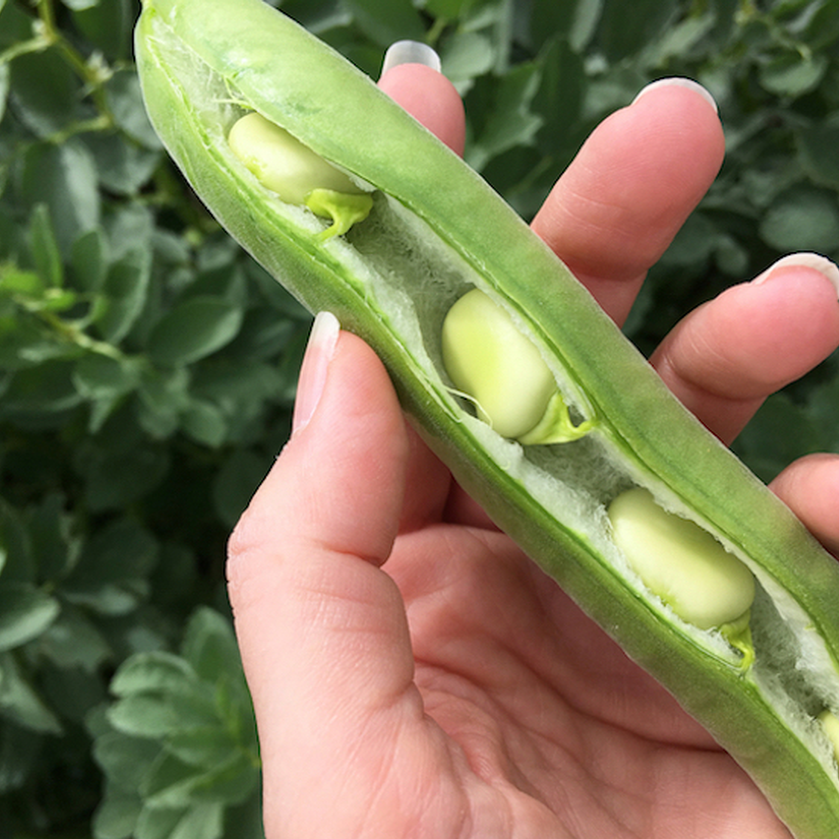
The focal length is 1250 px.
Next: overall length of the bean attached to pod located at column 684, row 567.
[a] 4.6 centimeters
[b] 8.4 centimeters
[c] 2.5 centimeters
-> [c] 2.5 centimeters
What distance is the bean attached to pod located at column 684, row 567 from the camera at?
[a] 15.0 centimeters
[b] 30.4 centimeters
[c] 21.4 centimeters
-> [a] 15.0 centimeters
